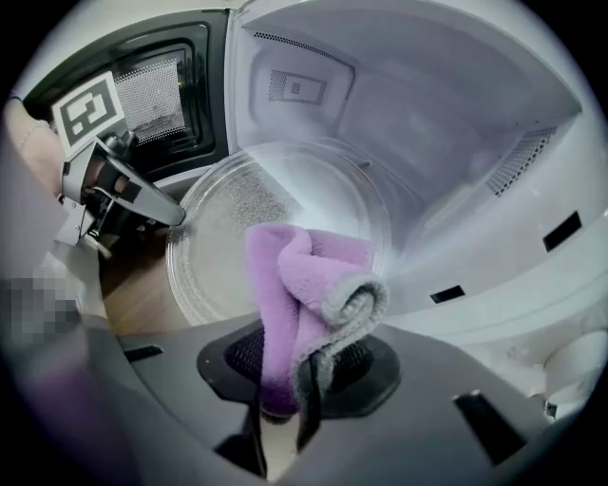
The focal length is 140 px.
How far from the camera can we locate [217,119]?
15.5 centimetres

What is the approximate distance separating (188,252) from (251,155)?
15.3 centimetres

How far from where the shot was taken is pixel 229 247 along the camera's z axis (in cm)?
15.7

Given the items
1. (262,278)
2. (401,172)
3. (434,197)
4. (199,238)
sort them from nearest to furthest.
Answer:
(262,278)
(199,238)
(434,197)
(401,172)

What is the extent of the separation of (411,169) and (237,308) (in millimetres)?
380

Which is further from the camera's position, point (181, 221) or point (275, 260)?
point (181, 221)

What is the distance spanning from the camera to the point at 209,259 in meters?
0.15

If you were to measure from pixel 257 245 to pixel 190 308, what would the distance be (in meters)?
0.11

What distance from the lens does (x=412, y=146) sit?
216 millimetres

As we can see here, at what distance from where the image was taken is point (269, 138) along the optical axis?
0.23 metres

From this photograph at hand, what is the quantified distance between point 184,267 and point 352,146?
0.41 m

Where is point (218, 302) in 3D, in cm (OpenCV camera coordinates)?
(-8.9, 6.3, 12.9)

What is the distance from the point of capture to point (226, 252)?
0.15m

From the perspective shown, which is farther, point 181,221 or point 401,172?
point 401,172

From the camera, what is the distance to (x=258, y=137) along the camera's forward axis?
0.21m

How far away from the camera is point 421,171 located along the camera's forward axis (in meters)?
0.23

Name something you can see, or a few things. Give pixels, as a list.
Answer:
- glass turntable plate [223,223]
- folded purple cloth [304,275]

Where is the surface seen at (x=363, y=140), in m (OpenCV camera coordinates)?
(0.142, -0.244, 0.289)
